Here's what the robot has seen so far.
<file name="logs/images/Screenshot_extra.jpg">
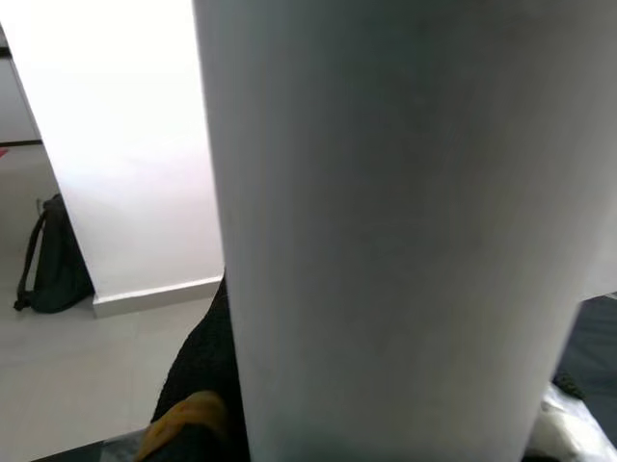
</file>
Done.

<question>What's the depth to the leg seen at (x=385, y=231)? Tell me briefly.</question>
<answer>Roughly 5.3 cm from the viewpoint.</answer>
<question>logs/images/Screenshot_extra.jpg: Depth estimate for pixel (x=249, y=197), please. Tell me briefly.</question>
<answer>About 5.6 cm from the camera.</answer>
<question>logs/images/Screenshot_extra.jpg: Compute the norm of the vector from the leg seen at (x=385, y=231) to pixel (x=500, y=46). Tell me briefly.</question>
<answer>Straight line: 2.5 cm.</answer>
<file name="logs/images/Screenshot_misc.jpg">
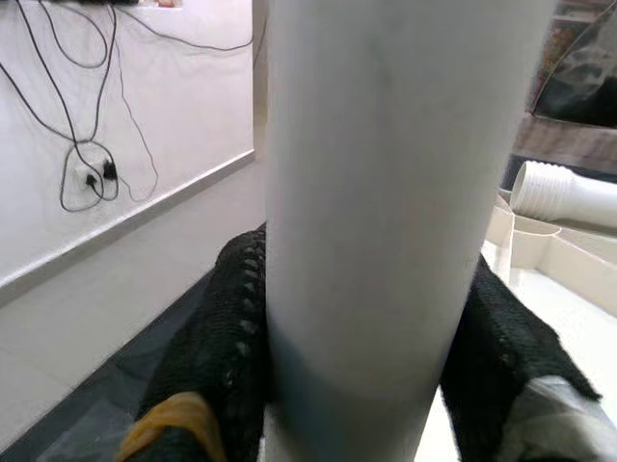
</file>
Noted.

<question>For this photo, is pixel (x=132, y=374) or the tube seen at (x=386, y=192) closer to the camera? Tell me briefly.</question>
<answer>The tube seen at (x=386, y=192), by the look of it.</answer>
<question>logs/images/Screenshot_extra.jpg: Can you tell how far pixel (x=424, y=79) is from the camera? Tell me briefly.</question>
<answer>Roughly 4.6 cm.</answer>
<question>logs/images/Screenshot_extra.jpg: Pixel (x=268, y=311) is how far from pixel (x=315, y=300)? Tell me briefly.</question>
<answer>Estimated: 0.8 cm.</answer>
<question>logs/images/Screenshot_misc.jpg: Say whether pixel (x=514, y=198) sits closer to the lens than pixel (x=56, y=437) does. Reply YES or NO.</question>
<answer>NO</answer>
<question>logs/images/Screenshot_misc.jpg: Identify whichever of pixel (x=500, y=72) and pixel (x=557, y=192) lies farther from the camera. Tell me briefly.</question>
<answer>pixel (x=557, y=192)</answer>
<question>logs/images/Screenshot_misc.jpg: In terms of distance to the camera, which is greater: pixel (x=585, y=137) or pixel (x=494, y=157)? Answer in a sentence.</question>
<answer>I'd go with pixel (x=585, y=137).</answer>
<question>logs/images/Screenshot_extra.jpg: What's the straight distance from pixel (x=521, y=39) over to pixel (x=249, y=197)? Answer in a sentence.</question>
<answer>My estimate is 3.8 cm.</answer>
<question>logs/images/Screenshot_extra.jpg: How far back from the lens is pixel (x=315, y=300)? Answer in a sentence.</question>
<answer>I'd say 5.7 cm.</answer>
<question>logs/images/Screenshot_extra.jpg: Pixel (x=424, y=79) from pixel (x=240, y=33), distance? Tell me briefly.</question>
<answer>Roughly 2.3 cm.</answer>
